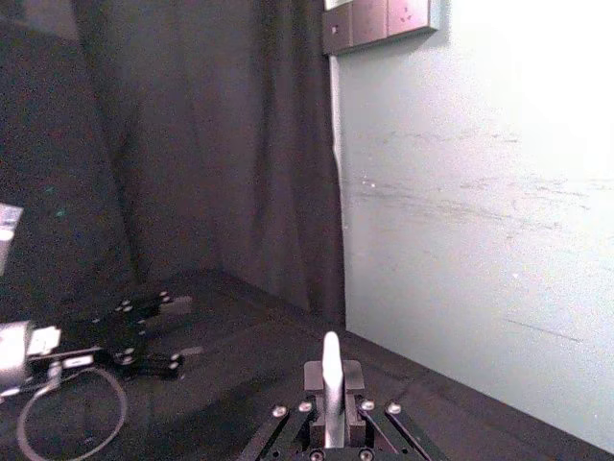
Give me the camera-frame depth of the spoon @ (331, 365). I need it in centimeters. 14.8 centimeters.
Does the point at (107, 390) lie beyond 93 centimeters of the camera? No.
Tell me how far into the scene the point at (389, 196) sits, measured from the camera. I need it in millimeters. 842 millimeters.
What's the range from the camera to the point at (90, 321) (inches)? 15.3 inches.
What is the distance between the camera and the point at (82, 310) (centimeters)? 72.5 centimeters.
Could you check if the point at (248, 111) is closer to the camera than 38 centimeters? No.
